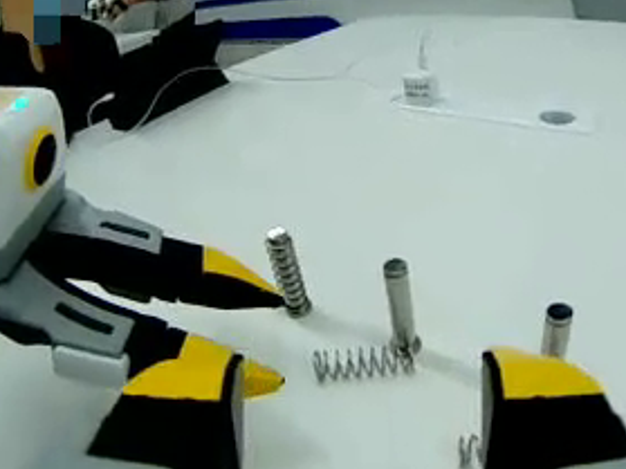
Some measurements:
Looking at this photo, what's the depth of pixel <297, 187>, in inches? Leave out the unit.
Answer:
17.0
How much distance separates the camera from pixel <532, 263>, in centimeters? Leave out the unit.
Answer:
27.9
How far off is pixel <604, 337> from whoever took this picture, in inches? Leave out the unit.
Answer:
8.5
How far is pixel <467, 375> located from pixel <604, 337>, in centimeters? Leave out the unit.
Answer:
7.7
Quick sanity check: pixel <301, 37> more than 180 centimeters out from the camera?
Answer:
Yes.
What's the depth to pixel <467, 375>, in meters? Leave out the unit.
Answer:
0.224
